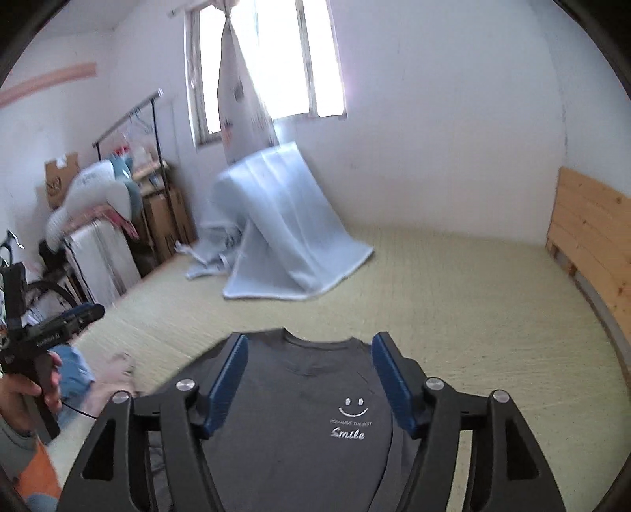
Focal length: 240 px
Which is further off, the flat dark grey cotton T-shirt at (300, 414) or the surface at (288, 474)? The flat dark grey cotton T-shirt at (300, 414)
Which is further off, the pale green woven mat at (454, 315) or the surface at (181, 147)? The surface at (181, 147)
Which is further off, the surface at (316, 429) or the surface at (168, 370)? The surface at (168, 370)
